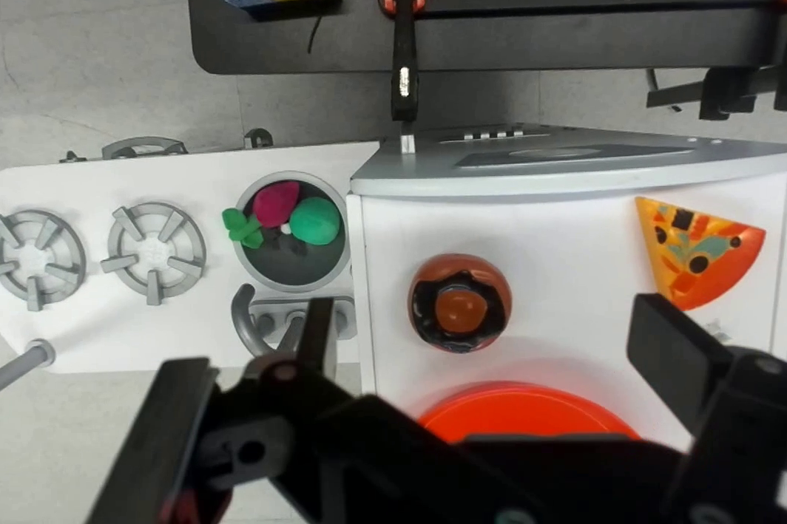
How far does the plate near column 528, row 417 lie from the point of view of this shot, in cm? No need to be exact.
I'd estimate 34 centimetres.

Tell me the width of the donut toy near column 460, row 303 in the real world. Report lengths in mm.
I'd estimate 58 millimetres.

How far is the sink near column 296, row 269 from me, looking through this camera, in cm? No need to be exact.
76 centimetres, roughly.

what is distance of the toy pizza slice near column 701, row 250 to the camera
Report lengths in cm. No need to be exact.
30 centimetres from the camera.

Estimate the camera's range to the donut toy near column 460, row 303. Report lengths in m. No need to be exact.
It's 0.31 metres away.

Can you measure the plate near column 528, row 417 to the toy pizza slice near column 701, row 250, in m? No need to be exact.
Somewhere around 0.14 metres.

